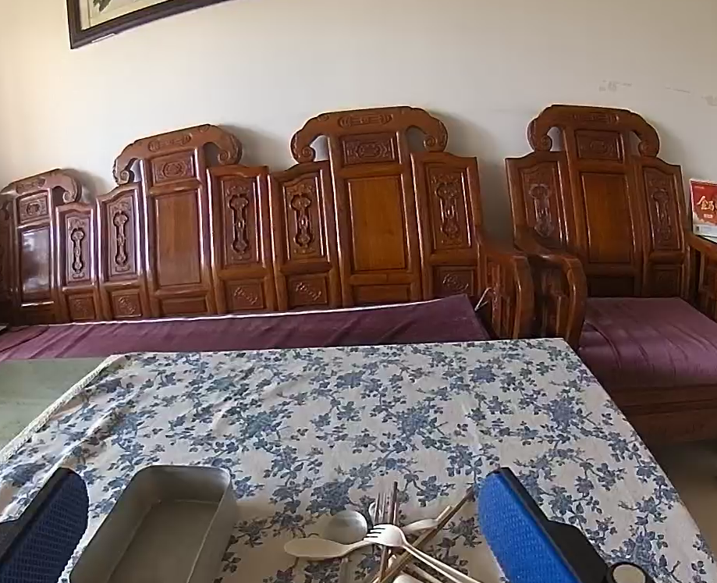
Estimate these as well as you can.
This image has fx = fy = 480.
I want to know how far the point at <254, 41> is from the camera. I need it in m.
1.5 m
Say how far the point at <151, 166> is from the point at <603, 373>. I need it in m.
1.6 m
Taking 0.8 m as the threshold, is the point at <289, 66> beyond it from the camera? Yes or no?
yes
